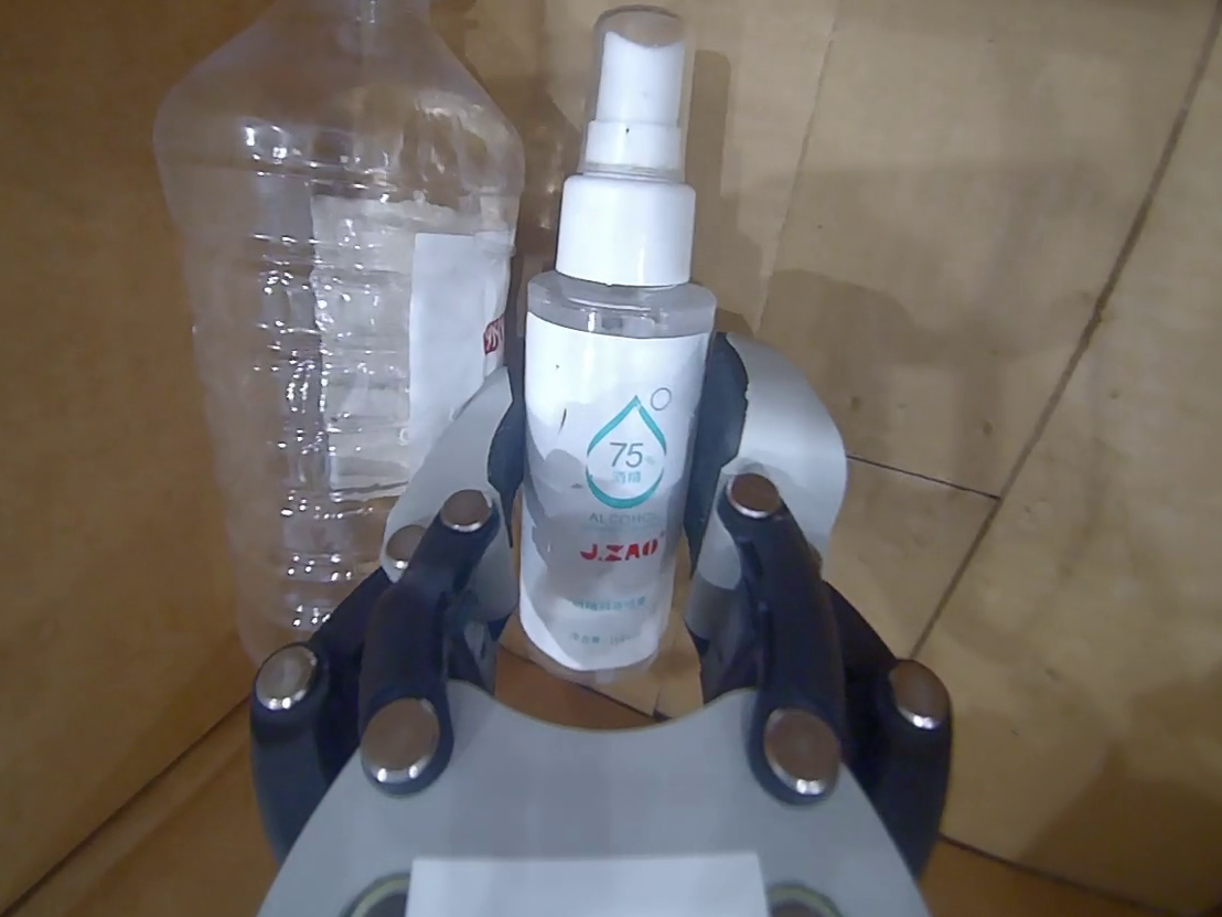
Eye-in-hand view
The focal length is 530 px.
<question>How much jaw opening does the small spray bottle @ (615, 327) require, in metres? Round it.</question>
<answer>0.04</answer>
<question>longest dimension the small spray bottle @ (615, 327)
[metres] Round it.</question>
<answer>0.14</answer>
